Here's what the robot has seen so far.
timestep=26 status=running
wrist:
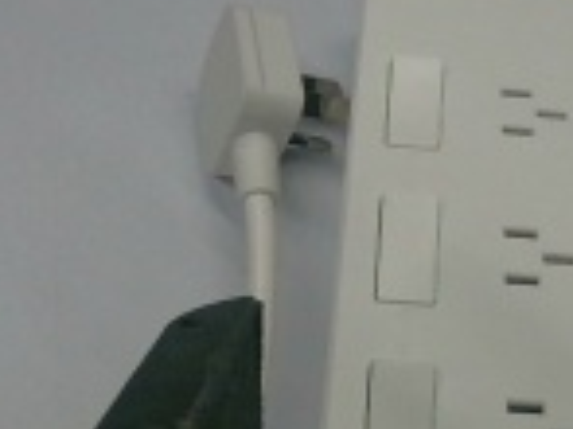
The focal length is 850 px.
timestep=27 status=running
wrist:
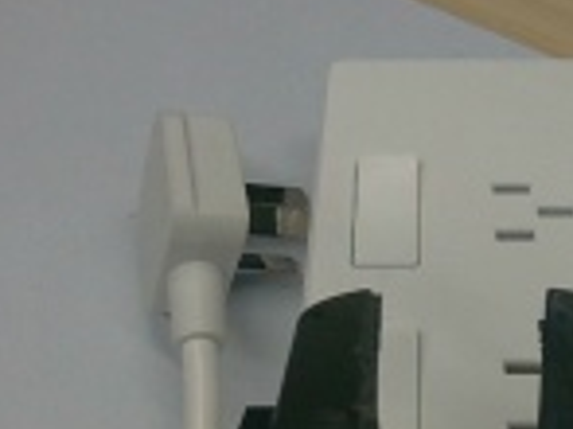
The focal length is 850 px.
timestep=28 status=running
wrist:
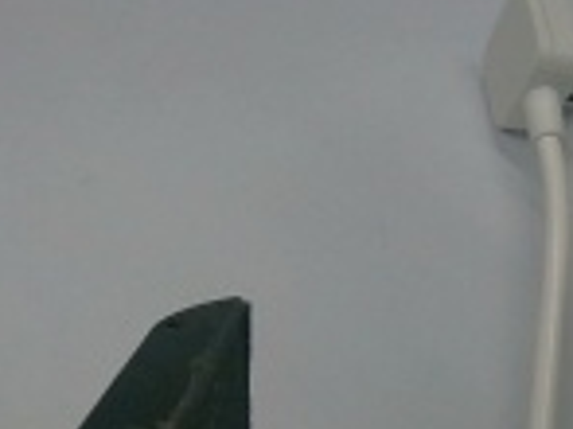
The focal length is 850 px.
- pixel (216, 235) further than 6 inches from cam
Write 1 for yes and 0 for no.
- 1
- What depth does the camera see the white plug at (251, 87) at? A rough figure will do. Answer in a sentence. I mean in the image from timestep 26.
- In camera coordinates, the white plug at (251, 87) has a depth of 8 inches.
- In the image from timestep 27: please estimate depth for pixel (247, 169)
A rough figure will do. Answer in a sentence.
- Relative to the camera, pixel (247, 169) sits at a depth of 9 inches.
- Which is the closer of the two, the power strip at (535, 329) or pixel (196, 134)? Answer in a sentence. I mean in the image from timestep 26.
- Depth-wise, of the power strip at (535, 329) and pixel (196, 134), the nearer is the power strip at (535, 329).
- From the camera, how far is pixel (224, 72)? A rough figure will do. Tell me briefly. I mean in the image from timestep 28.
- Pixel (224, 72) sits 13 inches from the camera.
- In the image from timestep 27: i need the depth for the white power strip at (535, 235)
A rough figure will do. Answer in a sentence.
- From where the picture was taken, the white power strip at (535, 235) is about 7 inches away.
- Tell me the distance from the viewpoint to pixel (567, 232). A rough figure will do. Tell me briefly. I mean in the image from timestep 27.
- The distance from the camera to pixel (567, 232) is 7 inches.
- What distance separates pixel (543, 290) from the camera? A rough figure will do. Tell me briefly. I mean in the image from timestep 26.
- The camera is separated from pixel (543, 290) by 7 inches.
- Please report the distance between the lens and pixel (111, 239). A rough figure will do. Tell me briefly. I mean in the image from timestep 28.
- Pixel (111, 239) has a depth from the camera of 11 inches.
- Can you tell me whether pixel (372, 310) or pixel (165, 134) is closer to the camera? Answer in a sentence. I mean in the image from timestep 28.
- The nearer to the camera, of pixel (372, 310) and pixel (165, 134), is pixel (372, 310).
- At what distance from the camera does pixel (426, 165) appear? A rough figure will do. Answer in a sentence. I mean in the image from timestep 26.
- Seen from the camera, pixel (426, 165) lies at a depth of 8 inches.
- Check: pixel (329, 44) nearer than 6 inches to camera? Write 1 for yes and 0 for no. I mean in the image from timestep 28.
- 0
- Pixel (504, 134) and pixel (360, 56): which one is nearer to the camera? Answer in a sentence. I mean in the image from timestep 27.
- Comparing how far pixel (504, 134) and pixel (360, 56) are from the camera, the nearer is pixel (504, 134).
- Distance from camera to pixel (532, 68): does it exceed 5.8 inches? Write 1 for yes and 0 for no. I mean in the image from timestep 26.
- 1
